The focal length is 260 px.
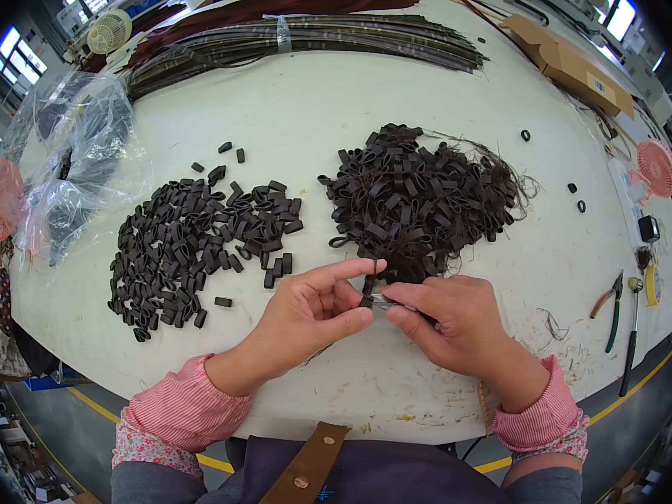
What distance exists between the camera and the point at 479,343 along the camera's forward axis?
0.175 meters

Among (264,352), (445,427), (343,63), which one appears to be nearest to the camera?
(264,352)

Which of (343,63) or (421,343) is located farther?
(343,63)

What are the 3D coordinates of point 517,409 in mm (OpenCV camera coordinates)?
(186, 158, 176)

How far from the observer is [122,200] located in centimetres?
29.4

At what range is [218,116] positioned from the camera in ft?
1.208

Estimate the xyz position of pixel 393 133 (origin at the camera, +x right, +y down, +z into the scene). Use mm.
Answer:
(76, -157, 310)

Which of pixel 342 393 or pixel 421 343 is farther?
pixel 342 393

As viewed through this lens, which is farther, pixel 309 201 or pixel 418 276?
pixel 309 201

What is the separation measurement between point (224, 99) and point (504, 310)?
557 millimetres

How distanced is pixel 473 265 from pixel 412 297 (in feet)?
0.436

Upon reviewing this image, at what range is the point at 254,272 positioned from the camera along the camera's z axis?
28.8 centimetres

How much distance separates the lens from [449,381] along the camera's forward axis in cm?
24.6

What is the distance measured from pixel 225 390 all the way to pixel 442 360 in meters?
0.190

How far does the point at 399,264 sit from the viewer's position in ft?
0.836

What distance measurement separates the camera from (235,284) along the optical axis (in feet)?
0.934

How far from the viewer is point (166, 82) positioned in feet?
1.334

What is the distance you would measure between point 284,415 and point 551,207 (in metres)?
0.479

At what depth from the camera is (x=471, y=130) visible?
1.091 ft

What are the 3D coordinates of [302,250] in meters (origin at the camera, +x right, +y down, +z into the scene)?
(-0.038, -0.002, 0.293)

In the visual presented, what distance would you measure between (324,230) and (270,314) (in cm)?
12.5

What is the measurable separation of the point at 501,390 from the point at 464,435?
0.096 metres

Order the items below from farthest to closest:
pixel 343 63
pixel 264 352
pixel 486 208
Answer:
pixel 343 63 > pixel 486 208 > pixel 264 352
